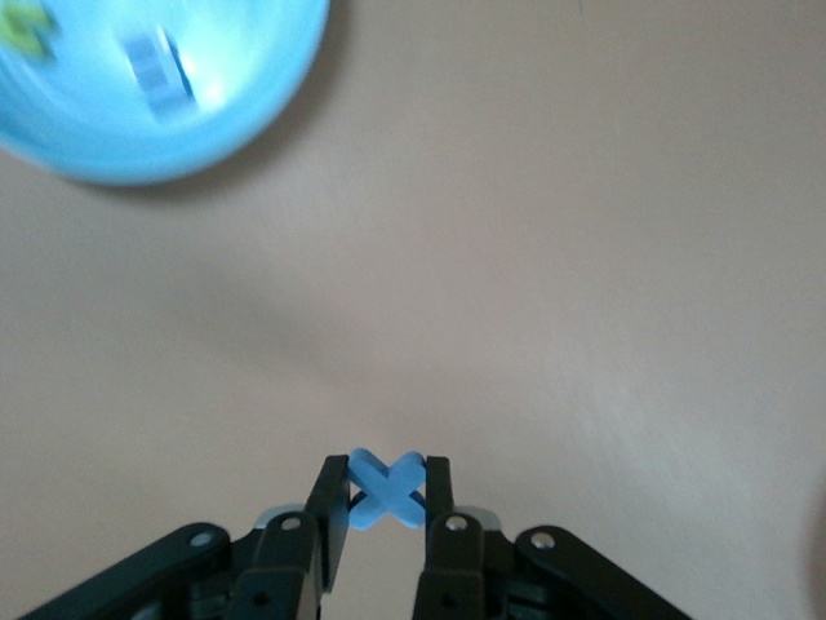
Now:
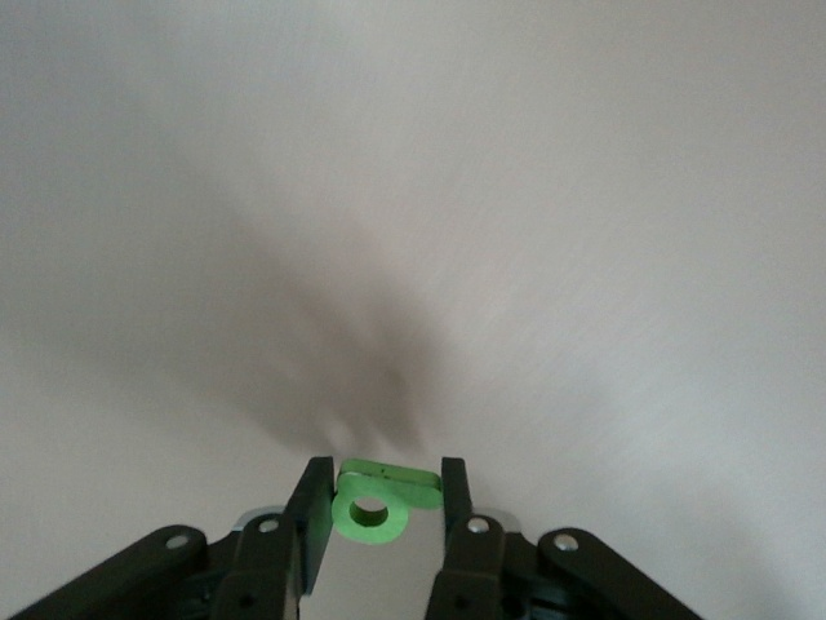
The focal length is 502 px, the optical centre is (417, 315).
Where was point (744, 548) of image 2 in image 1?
out of view
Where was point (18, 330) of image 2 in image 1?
out of view
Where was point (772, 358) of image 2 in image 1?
out of view
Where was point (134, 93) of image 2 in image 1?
out of view
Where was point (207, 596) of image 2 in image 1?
on the gripper
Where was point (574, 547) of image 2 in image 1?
on the gripper
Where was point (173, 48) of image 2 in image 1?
out of view
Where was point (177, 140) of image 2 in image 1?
out of view
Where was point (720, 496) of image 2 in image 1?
out of view
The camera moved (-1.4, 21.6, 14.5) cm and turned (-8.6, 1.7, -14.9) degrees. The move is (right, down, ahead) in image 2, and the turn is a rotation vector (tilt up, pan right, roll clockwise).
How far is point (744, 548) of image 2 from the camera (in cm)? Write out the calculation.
Same point in image 1: out of view, so can't triangulate
Estimated depth ~ 19.7 cm
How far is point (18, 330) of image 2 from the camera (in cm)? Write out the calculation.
Same point in image 1: out of view, so can't triangulate
Estimated depth ~ 16.9 cm
